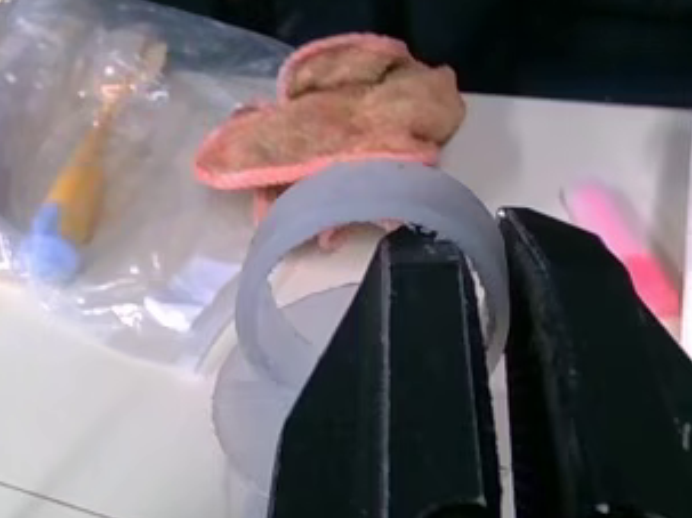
Q: distance pixel (464, 425) and pixel (147, 195)
Give it in meters.
A: Just about 0.530 meters.
Q: Between pixel (147, 195) and pixel (464, 425), which is nearer the lens?
A: Looks like pixel (464, 425).
Q: Camera-to-pixel (69, 206) range? Give it in meters.
A: 0.557 meters from the camera.
Q: Give me the range from the camera to pixel (617, 311). Give it in meters.
A: Somewhere near 0.077 meters.
Q: Can you tell if pixel (391, 389) is more than 0.1 meters away from the camera?
A: no
Q: Estimate the real-world distance between pixel (391, 389) and pixel (69, 206). Give it in meters.
A: Estimated: 0.520 meters.
Q: Compute the norm of the vector from pixel (430, 441) to pixel (384, 293). Give it in meters.
A: Close to 0.018 meters.
Q: How far does the camera sit from pixel (430, 441)? Give it in meters.
A: Depth: 0.064 meters.
